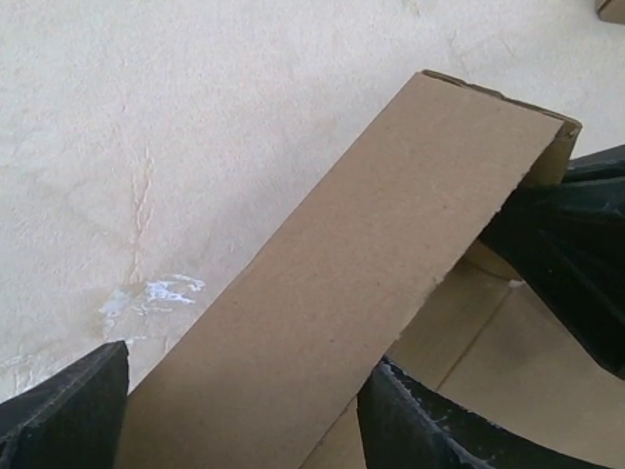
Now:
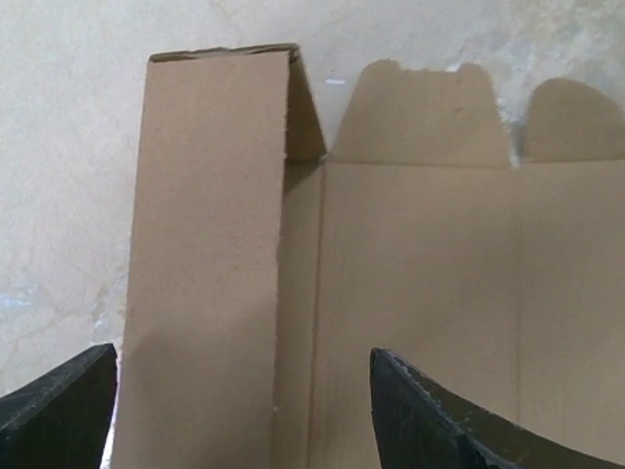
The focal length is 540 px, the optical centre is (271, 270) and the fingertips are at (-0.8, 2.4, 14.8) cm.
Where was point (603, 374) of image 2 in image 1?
out of view
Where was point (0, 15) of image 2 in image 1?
out of view
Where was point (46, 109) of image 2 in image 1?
[256, 101]
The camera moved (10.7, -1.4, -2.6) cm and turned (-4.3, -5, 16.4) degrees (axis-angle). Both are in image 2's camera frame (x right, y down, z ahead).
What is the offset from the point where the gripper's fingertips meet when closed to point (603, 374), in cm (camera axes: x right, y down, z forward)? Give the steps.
Match in image 1: out of view, so can't triangulate
Depth ≈ 23.5 cm
Right of the camera ≈ 14.7 cm
Down from the camera ≈ 4.6 cm
Offset = (right, down, depth) - fingertips = (14.7, 4.6, 23.5) - (-0.8, 2.4, 14.8) = (15.5, 2.2, 8.7) cm
If I closed now, would that point be between the fingertips? no
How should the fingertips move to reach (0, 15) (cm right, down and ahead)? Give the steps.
Match in image 1: out of view, so can't triangulate
Depth ≈ 28.9 cm
Right of the camera ≈ -14.7 cm
Down from the camera ≈ -13.8 cm
Offset = (right, down, depth) - fingertips = (-14.7, -13.8, 28.9) - (-0.8, 2.4, 14.8) = (-13.9, -16.2, 14.1) cm
If I closed now, would that point be between the fingertips? no
